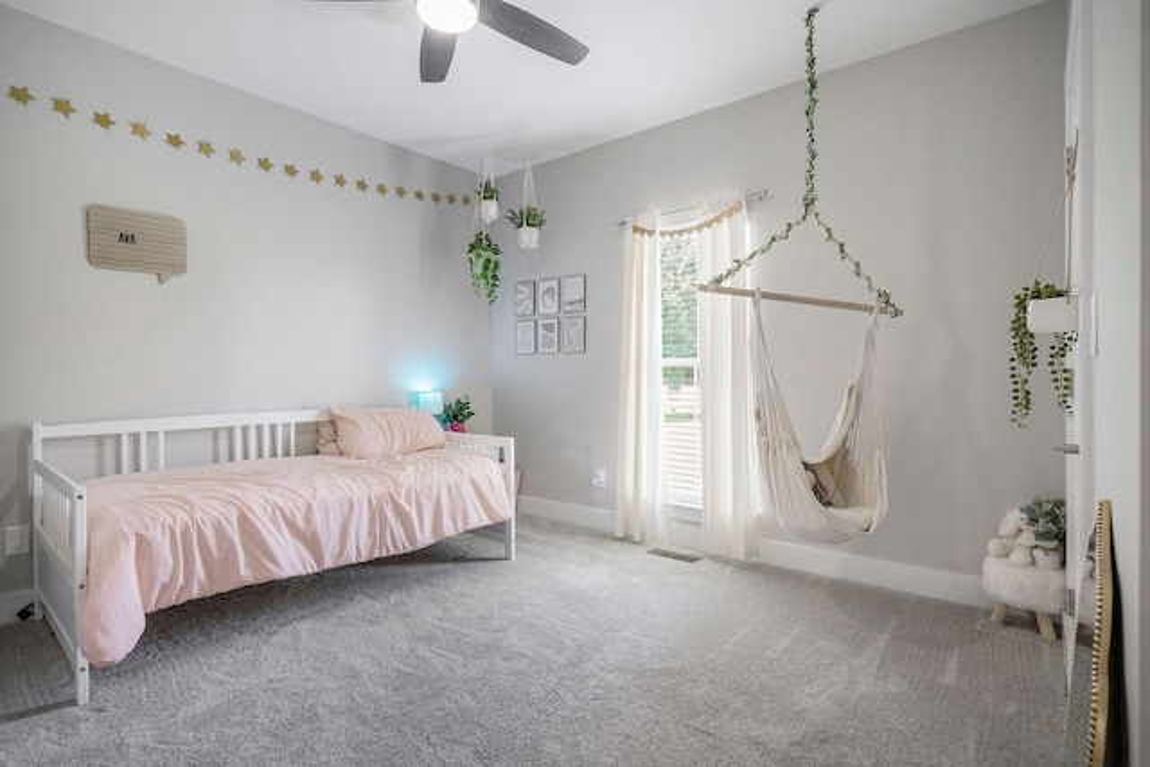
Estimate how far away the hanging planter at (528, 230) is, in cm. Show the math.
Edge pixels: (527, 204), (527, 251)
Actual size ≈ 31.7 cm
Size in the image = 251 - 204 = 47 px
Focal length ≈ 610 px
Distance from the camera = focal length · actual size / size in the image = 610 · 31.7 / 47 = 411.4 cm
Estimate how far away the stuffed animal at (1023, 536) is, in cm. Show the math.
Edge pixels: (989, 540), (1061, 565)
Actual size ≈ 30.1 cm
Size in the image = √((1061 - 989)² + (565 - 540)²) = 76 px
Distance from the camera = focal length · actual size / size in the image = 610 · 30.1 / 76 = 241.6 cm
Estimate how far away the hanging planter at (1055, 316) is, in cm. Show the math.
Edge pixels: (1026, 315), (1079, 315)
Actual size ≈ 14.9 cm
Size in the image = 1079 - 1026 = 53 px
Distance from the camera = focal length · actual size / size in the image = 610 · 14.9 / 53 = 171.5 cm
